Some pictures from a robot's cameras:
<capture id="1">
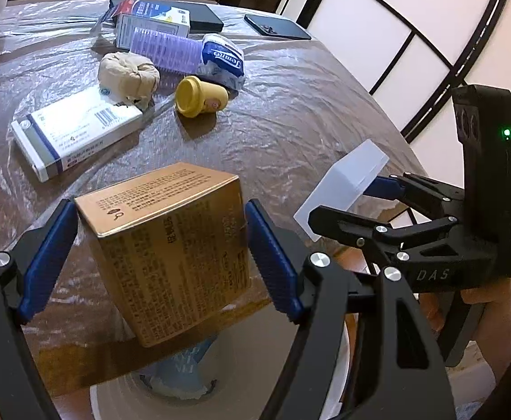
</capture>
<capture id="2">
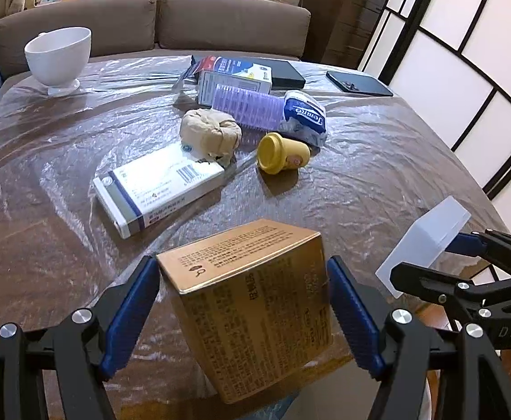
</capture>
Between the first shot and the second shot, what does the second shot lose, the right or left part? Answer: right
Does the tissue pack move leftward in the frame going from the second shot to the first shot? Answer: yes
